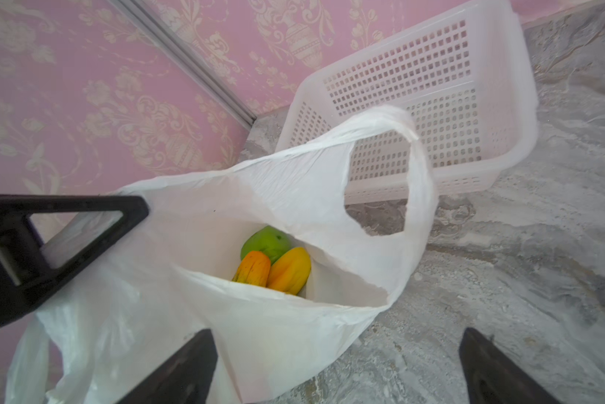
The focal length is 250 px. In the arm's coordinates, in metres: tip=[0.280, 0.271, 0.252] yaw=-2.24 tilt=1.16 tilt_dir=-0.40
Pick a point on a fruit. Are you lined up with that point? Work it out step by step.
Fruit: at (276, 268)
Where the gripper would land if it went straight down: (452, 369)
Offset right in the image ≈ -0.173 m
Offset up in the image ≈ 0.106 m
Image right, in the arm's axes = (cos(yaw), sin(yaw)) = (cos(-2.24), sin(-2.24)) = (-0.620, -0.784)
Image up, in the arm's axes = (-sin(yaw), cos(yaw)) = (0.784, -0.620)
Move = offset right × image right + offset up × image up = -0.173 × (-0.620, -0.784) + 0.106 × (0.784, -0.620) = (0.190, 0.070) m
Goal = tip + move = (0.280, 0.271) + (0.190, 0.070) = (0.470, 0.341) m
Distance to move = √(0.190² + 0.070²) = 0.202 m
Lined up (within 0.02 m)? 0.202 ≥ 0.02, so no
